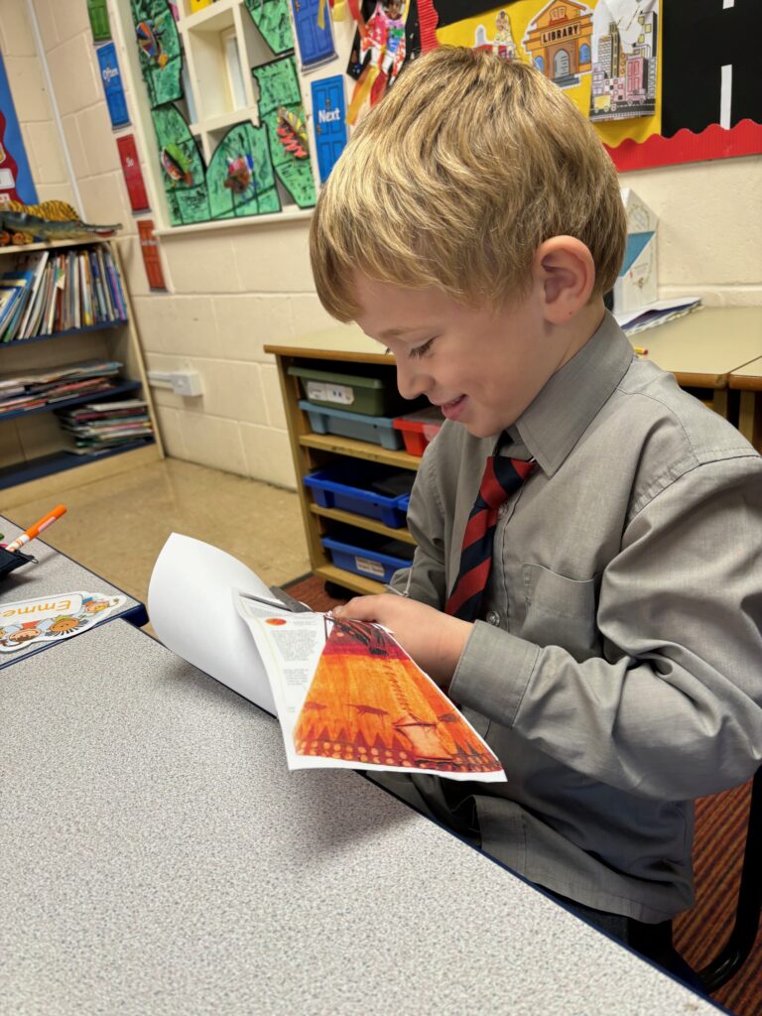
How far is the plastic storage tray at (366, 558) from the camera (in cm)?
212.1
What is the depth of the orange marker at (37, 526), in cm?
107.0
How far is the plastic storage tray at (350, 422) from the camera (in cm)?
195.3
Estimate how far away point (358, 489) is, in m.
2.057
